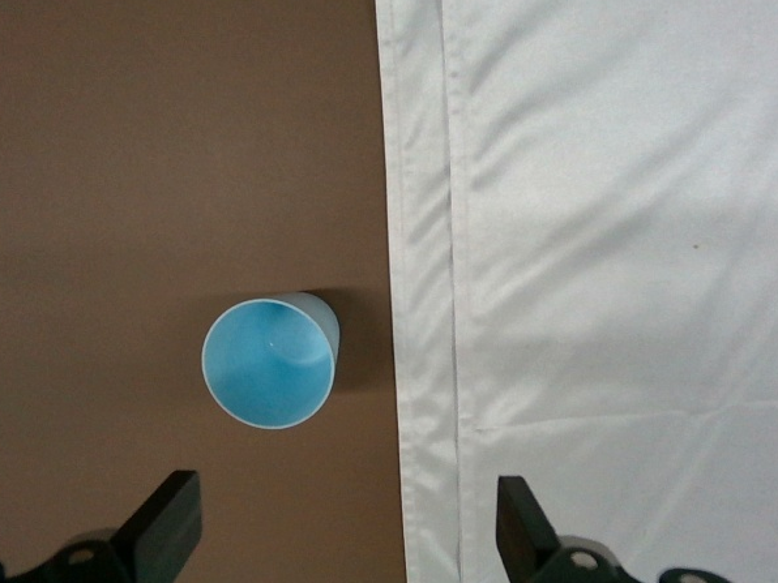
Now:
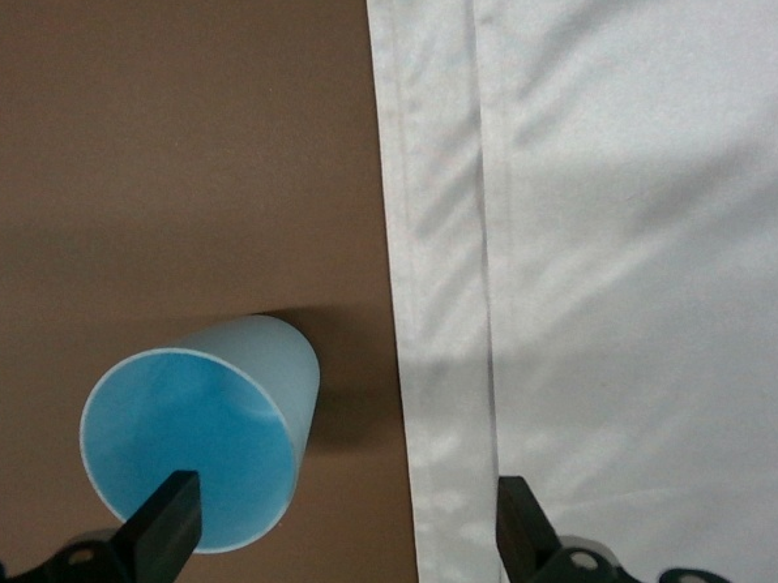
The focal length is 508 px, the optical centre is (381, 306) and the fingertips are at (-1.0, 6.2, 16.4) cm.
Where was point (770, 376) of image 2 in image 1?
[631, 342]
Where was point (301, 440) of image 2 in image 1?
[333, 371]
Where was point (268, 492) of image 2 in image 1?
[312, 396]
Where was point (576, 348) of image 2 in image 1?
[509, 321]
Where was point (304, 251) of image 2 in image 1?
[333, 250]
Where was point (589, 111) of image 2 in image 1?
[518, 169]
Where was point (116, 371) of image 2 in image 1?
[226, 315]
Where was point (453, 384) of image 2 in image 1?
[429, 342]
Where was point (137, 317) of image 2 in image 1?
[217, 292]
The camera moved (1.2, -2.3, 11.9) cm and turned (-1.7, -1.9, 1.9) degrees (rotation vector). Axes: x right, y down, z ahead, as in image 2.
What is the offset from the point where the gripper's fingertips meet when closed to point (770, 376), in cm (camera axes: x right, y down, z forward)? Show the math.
In image 1: (631, 342)
Lens distortion: small
Without the rotation = (631, 342) rotated by (1.7, 1.9, -1.9) degrees = (653, 319)
Parallax in x = 653 − 770 = -117 px
Pixels from centre = 653 − 381 = 272 px
Depth = (focal length × move right − pixels from centre × move ahead) / parallax = (508 × 1.2 − 272 × 11.9) / (-117) = (609.6 − 3236.8) / (-117) = -2627.2 / (-117) = 22.5 cm
Right of the camera ≈ 17.5 cm
Down from the camera ≈ 3.1 cm
From the fingertips = (right, down, depth) − fingertips = (17.5, 3.1, 22.5) − (-1.0, 6.2, 16.4) = (18.5, -3.1, 6.1) cm
Is that point where the fingertips would close? no
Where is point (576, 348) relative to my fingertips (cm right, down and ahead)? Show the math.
In image 1: (509, 321)
Lens distortion: small
Without the rotation = (509, 321) rotated by (1.7, 1.9, -1.9) degrees = (527, 301)
Parallax in x = 527 − 576 = -49 px
Pixels from centre = 527 − 381 = 146 px
Depth = (focal length × move right − pixels from centre × move ahead) / parallax = (508 × 1.2 − 146 × 11.9) / (-49) = (609.6 − 1737.4) / (-49) = -1127.8 / (-49) = 23.0 cm
Right of the camera = (x − centre x) × depth / focal length = (576 − 381) × 23.0 / 508 = 8.8 cm
Down from the camera = (y − centre y) × depth / focal length = (348 − 306) × 23.0 / 508 = 1.9 cm
From the fingertips = (right, down, depth) − fingertips = (8.8, 1.9, 23.0) − (-1.0, 6.2, 16.4) = (9.8, -4.3, 6.6) cm
Is that point where the fingertips would close? no
